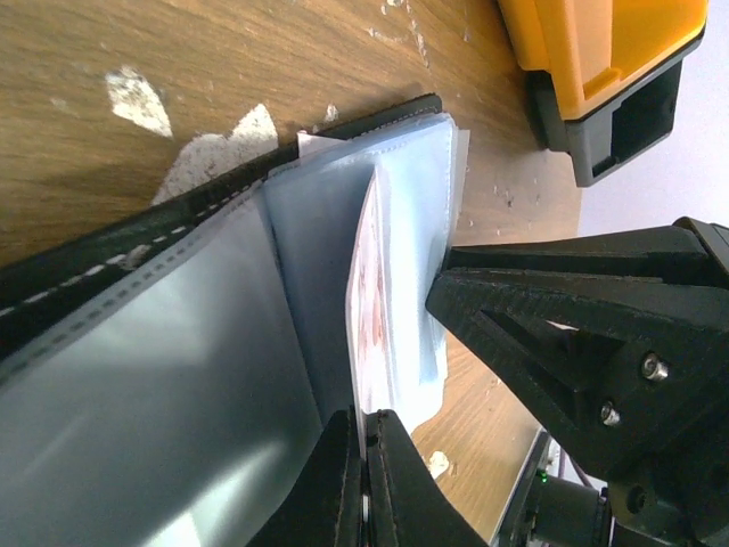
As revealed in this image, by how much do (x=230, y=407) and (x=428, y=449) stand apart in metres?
0.134

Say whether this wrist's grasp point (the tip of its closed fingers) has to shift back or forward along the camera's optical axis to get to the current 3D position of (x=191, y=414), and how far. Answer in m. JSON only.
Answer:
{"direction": "back", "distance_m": 0.026}

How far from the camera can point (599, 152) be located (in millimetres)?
287

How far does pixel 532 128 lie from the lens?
28.5 cm

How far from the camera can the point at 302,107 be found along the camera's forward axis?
9.3cm

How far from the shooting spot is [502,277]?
5.14 inches

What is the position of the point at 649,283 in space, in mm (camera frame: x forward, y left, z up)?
(120, -78, -1)

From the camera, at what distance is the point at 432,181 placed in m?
0.119

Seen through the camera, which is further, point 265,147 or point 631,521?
point 631,521

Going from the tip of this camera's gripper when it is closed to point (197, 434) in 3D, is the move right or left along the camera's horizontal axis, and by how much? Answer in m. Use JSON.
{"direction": "left", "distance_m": 0.027}

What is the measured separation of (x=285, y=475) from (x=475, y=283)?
0.072 metres

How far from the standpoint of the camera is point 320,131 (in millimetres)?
99

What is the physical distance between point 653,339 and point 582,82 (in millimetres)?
147

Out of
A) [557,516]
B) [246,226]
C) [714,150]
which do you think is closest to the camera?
[246,226]

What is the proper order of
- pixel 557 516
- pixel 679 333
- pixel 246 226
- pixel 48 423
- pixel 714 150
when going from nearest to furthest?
pixel 48 423 < pixel 246 226 < pixel 679 333 < pixel 557 516 < pixel 714 150

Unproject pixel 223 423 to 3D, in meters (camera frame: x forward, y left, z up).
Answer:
(0.075, 0.023, -0.024)

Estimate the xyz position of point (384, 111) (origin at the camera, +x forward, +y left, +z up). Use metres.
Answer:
(0.119, -0.006, 0.045)

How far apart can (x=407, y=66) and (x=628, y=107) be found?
0.259 m

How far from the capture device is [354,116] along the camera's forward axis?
11.0cm

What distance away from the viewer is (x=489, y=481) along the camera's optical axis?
1.009 feet

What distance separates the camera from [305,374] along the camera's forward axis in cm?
9.5

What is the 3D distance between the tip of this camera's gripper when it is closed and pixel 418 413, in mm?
52

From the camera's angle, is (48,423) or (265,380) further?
(265,380)

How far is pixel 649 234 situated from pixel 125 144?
0.494ft

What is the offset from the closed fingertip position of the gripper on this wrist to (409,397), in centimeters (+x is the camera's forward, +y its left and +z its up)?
(3.9, -1.3, -0.2)

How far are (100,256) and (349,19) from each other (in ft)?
0.256
